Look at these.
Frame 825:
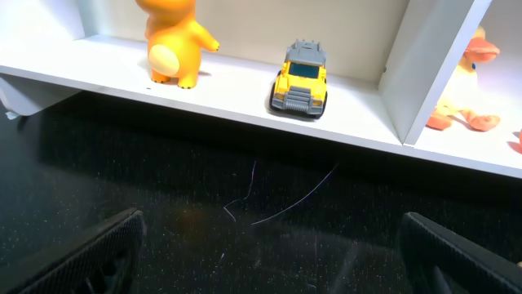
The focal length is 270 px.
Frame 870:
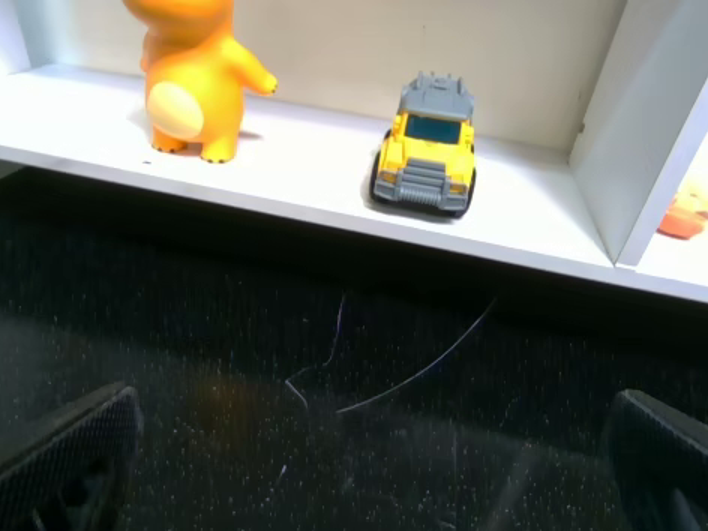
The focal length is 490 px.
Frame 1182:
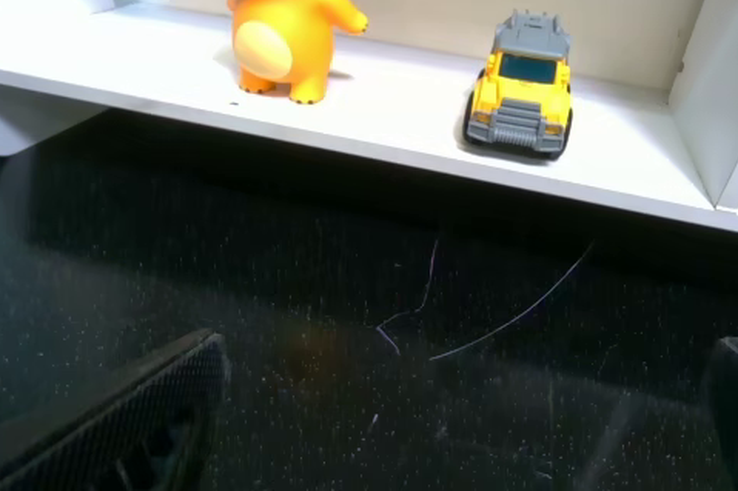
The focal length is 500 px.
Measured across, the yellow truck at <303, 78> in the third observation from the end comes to 0.054 metres.
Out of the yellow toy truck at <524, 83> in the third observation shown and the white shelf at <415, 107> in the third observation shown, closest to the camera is the yellow toy truck.
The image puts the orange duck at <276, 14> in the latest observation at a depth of 0.304 metres.
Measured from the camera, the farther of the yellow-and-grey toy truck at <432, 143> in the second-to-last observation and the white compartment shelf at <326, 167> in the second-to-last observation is the white compartment shelf.
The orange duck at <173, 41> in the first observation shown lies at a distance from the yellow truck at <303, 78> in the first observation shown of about 0.156 metres.
